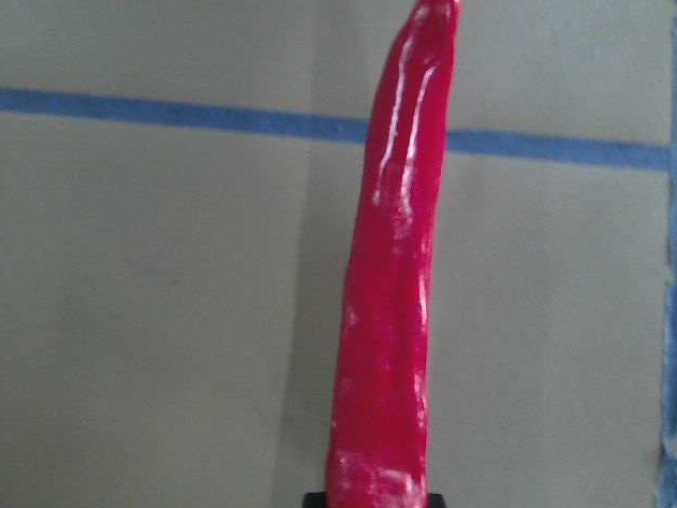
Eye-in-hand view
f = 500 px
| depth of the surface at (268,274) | 8.0 inches |
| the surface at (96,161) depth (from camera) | 8.3 inches |
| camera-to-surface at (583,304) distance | 7.7 inches |
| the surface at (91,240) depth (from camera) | 8.2 inches |
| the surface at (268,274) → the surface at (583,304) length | 4.9 inches |
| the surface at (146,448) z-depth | 7.9 inches |
